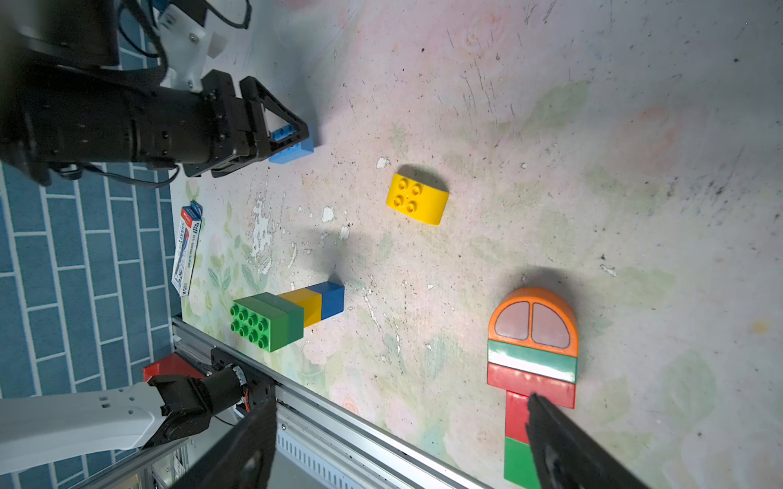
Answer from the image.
Prompt: What's your best estimate of how long the studded yellow brick located at column 414, row 199 is? Measure in centimetres.
Response: 5.7

